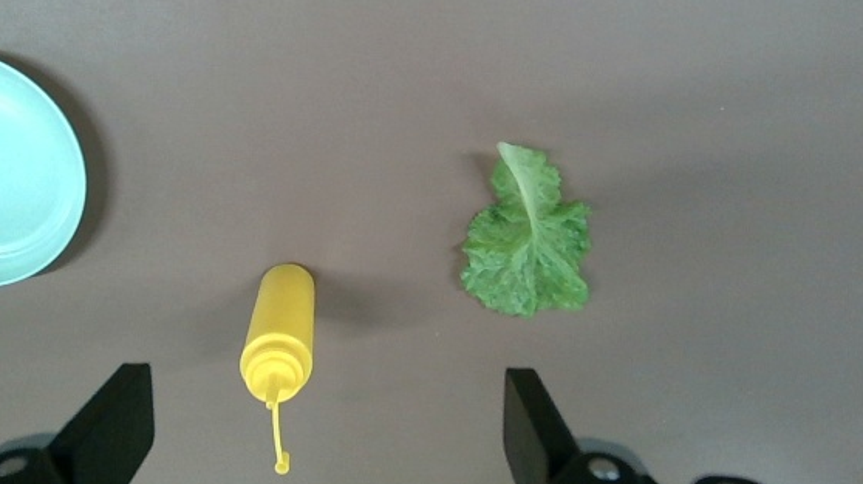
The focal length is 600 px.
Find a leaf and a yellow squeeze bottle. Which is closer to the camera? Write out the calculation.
Leaf: pixel (526, 246), depth ≈ 50.3 cm
Yellow squeeze bottle: pixel (274, 362), depth ≈ 38.4 cm
Depths: 38.4 < 50.3
Closer: yellow squeeze bottle
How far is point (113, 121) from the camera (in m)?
0.495
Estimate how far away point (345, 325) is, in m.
0.543
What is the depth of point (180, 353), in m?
0.546
